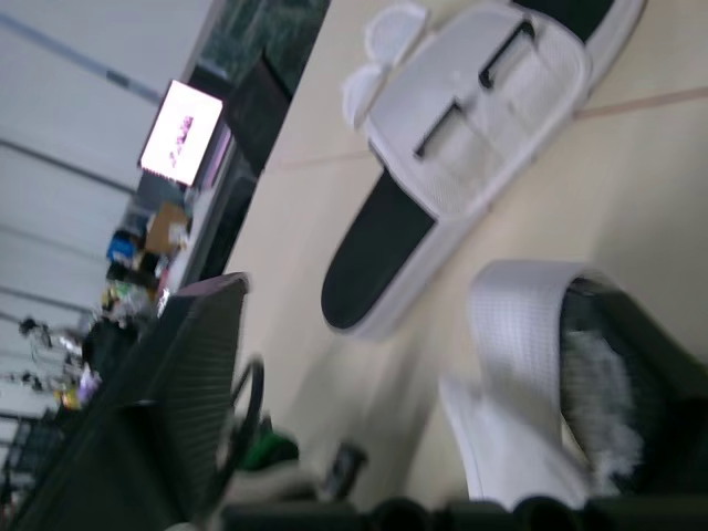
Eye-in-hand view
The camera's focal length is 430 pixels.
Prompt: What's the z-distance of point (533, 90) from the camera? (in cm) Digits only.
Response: 23.6

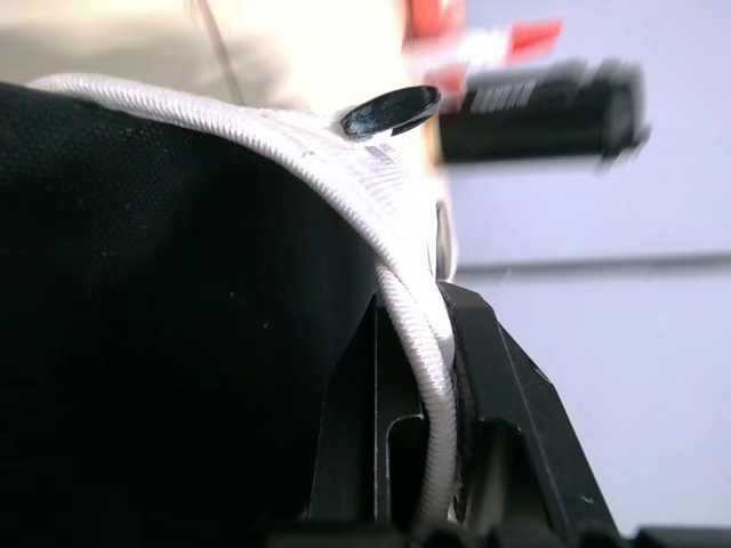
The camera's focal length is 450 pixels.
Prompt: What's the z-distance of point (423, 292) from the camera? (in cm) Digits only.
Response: 6.5

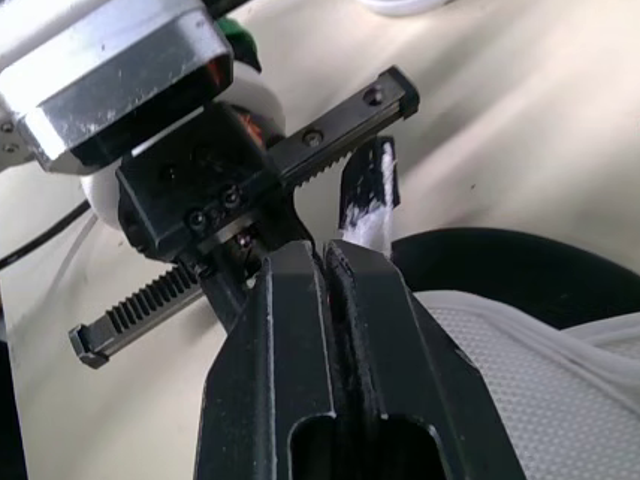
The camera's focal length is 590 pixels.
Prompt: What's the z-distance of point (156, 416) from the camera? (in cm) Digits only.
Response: 22.3

